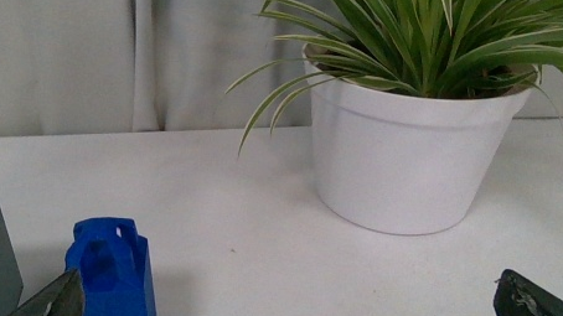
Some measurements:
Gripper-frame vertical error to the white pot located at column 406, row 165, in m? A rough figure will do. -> Down 0.11 m.
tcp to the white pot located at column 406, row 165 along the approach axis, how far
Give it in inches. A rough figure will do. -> 10 in.
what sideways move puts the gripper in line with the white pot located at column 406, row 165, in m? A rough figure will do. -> Right 0.12 m.
